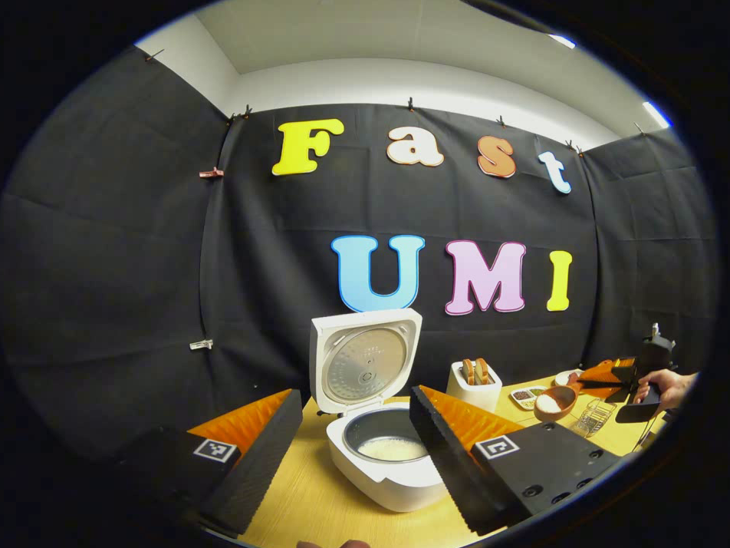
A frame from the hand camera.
What is the depth value of the surface at (517, 275)?
=> Roughly 0.829 m.
Any idea how far the surface at (517, 275) is from the rice cooker @ (386, 463)?
=> Roughly 0.853 m.
The rice cooker @ (386, 463) and the surface at (267, 176): which is further from the camera?
=> The surface at (267, 176).
How far away from the viewer does the surface at (426, 114) sit?
=> Roughly 0.879 m.
dist the surface at (519, 123) to the surface at (267, 176)?
=> Roughly 1.290 m.
Could you estimate how far the surface at (161, 223) is from the camera?
=> Roughly 0.568 m.
